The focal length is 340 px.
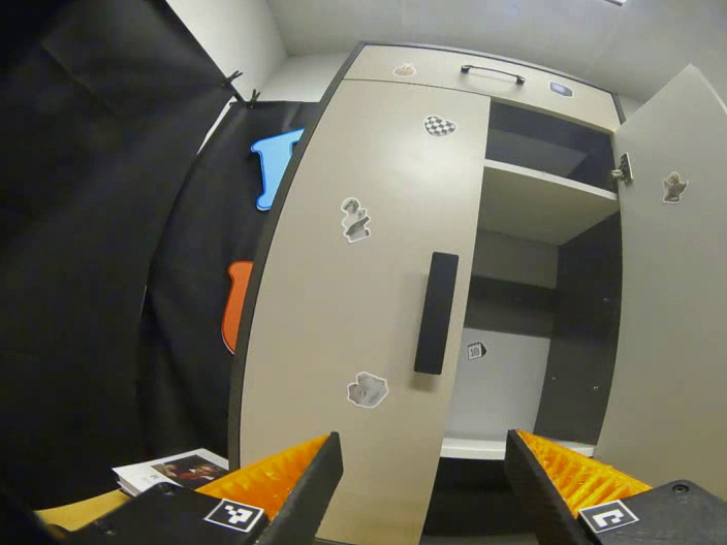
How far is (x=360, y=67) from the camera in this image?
0.455 metres

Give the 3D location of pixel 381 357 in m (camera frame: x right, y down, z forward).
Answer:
(0.017, 0.102, 0.340)

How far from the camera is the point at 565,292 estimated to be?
0.553 metres

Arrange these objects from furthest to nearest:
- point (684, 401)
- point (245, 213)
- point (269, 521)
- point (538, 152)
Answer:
1. point (245, 213)
2. point (538, 152)
3. point (684, 401)
4. point (269, 521)

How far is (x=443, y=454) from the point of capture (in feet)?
1.130

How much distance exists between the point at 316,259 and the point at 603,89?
0.632 meters

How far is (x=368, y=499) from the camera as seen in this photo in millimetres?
302

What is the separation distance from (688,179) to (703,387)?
10.24 inches

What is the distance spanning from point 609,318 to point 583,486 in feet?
1.386

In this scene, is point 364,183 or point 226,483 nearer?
point 226,483

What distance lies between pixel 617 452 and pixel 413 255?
15.07 inches

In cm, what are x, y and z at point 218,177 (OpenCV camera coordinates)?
(-45.2, -32.6, 89.9)

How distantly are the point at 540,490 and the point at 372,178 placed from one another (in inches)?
15.21

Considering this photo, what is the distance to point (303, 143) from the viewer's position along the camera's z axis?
0.415 m

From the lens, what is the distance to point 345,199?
0.389 meters

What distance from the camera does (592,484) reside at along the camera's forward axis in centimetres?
6.7

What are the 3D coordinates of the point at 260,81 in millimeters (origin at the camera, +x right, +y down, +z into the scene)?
(-454, -849, 1059)

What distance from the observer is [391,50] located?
1.539 ft

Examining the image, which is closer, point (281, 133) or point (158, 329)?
point (158, 329)

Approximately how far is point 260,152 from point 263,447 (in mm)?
905

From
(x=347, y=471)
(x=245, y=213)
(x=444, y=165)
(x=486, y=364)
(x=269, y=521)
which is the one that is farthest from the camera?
(x=245, y=213)

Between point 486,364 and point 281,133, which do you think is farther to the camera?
point 281,133

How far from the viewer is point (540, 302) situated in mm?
607
